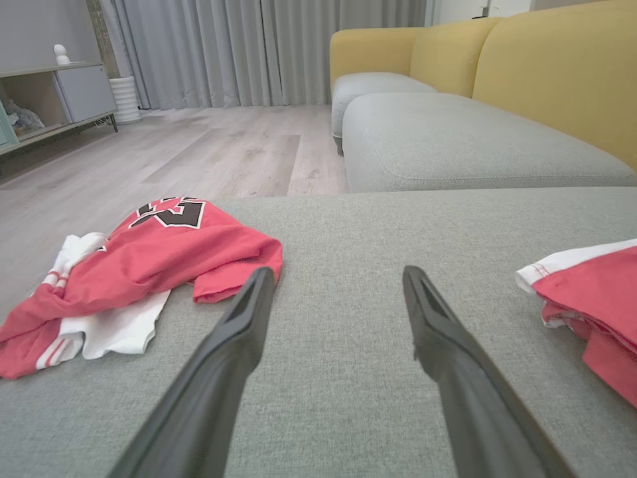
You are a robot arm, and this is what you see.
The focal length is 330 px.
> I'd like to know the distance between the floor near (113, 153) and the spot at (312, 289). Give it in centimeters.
234.2
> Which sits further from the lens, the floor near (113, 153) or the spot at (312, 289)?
floor near (113, 153)
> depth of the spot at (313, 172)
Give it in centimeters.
164.9
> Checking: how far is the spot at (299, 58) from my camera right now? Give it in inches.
133.0
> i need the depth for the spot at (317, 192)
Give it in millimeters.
1428
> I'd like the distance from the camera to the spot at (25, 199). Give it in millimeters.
1522
